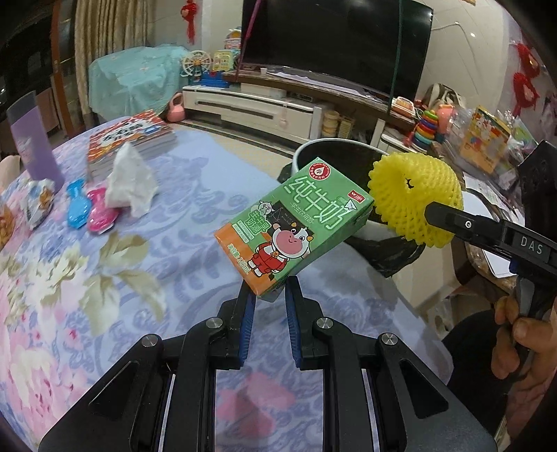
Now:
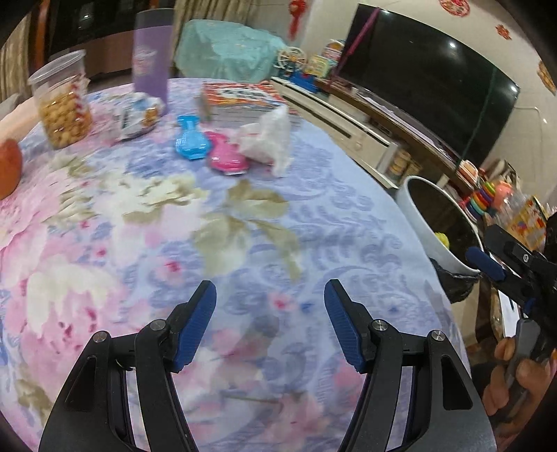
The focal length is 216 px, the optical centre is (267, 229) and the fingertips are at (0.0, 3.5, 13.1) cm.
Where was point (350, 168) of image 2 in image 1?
[227, 166]
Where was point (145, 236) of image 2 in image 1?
[55, 314]
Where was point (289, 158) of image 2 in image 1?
[153, 189]
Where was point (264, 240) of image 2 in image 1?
[127, 290]
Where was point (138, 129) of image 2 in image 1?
[40, 215]
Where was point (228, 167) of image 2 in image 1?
[98, 226]
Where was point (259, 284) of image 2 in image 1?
[129, 333]
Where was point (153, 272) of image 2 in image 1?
[64, 342]
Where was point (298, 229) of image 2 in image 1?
[155, 268]
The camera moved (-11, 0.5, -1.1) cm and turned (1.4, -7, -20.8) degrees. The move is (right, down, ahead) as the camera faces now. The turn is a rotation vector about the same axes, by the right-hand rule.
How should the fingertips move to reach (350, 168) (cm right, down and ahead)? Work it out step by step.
In image 1: (227, 166)
Lens distortion: too large to triangulate
Depth by eye ≈ 29.1 cm
Right of the camera ≈ 12.1 cm
Down from the camera ≈ -8.9 cm
Offset = (right, down, depth) - fingertips = (12.1, -8.9, 29.1) - (0.0, 3.5, 13.1) = (12.1, -12.4, 16.0) cm
Is that point where the fingertips would close? no
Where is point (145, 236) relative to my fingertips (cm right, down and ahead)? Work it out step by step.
In image 1: (55, 314)
Lens distortion: too large to triangulate
Depth by eye ≈ 15.1 cm
Right of the camera ≈ -9.7 cm
Down from the camera ≈ 0.6 cm
Offset = (right, down, depth) - fingertips = (-9.7, 0.6, 15.1) - (0.0, 3.5, 13.1) = (-9.7, -2.9, 2.0) cm
Is that point where the fingertips would close? no
